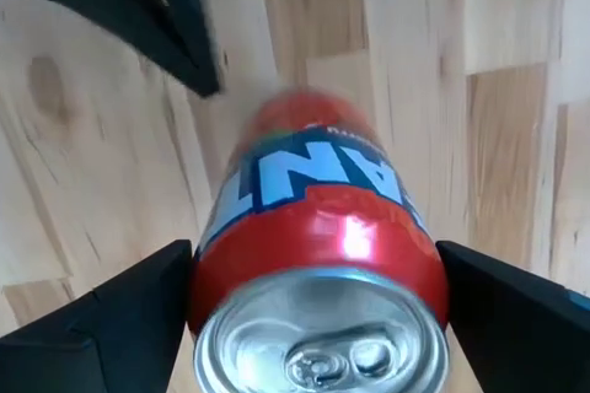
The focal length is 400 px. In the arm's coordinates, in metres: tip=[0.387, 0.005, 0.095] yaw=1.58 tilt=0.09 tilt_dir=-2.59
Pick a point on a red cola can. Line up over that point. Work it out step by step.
Red cola can: at (317, 316)
Going straight down, the gripper lands at: (323, 256)
Offset right in the image ~ -0.003 m
Offset up in the image ~ 0.000 m
Image right, in the arm's axes = (cos(yaw), sin(yaw)) = (cos(1.58), sin(1.58)) = (-0.009, 1.000)
Image up, in the arm's axes = (-sin(yaw), cos(yaw)) = (-1.000, -0.009)
Move = offset right * image right + offset up * image up = -0.003 * (-0.009, 1.000) + 0.000 * (-1.000, -0.009) = (0.000, -0.003) m
New position = tip + move = (0.387, 0.005) + (0.000, -0.003) = (0.387, 0.002) m
Distance to move = sqrt(0.000**2 + (-0.003)**2) = 0.003 m
Lined up before moving (within 0.02 m)? 0.003 < 0.02, so yes
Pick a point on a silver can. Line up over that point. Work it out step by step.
Silver can: at (322, 339)
Going straight down, the gripper lands at: (323, 256)
Offset right in the image ~ -0.001 m
Offset up in the image ~ -0.006 m
Image right, in the arm's axes = (cos(yaw), sin(yaw)) = (cos(1.58), sin(1.58)) = (-0.009, 1.000)
Image up, in the arm's axes = (-sin(yaw), cos(yaw)) = (-1.000, -0.009)
Move = offset right * image right + offset up * image up = -0.001 * (-0.009, 1.000) + (-0.006) * (-1.000, -0.009) = (0.006, -0.001) m
New position = tip + move = (0.387, 0.005) + (0.006, -0.001) = (0.393, 0.004) m
Distance to move = sqrt(0.006**2 + (-0.001)**2) = 0.006 m
Lined up before moving (within 0.02 m)? 0.006 < 0.02, so yes
